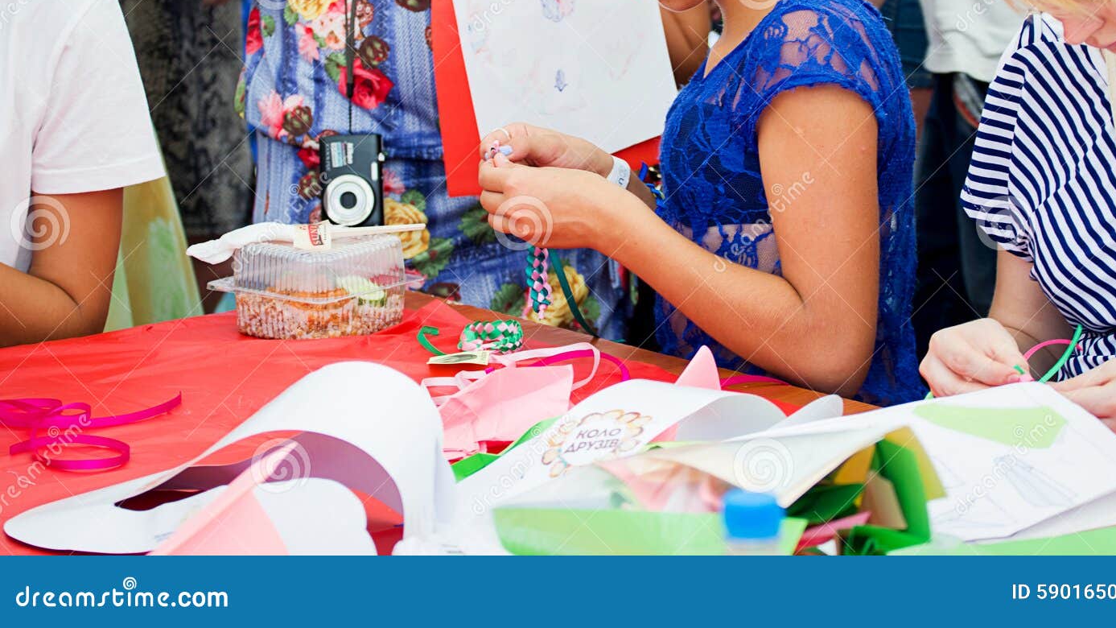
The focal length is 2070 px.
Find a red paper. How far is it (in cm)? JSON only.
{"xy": [461, 100], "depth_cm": 182.4}
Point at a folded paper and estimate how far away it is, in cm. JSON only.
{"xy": [536, 18], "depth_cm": 185.4}
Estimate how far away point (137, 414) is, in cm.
147.8
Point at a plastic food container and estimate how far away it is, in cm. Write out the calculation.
Location: (319, 290)
Edge pixels: (212, 290), (405, 282)
Apparent span = √((405 − 212)² + (290 − 282)²) = 193 px
Physical span ≈ 15.6 cm
Distance = focal length × physical span ÷ apparent span = 2070 × 15.6 ÷ 193 = 167.3 cm
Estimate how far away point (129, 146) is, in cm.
182.3
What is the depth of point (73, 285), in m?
1.75
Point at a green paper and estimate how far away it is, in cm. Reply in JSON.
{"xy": [1105, 542], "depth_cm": 117.8}
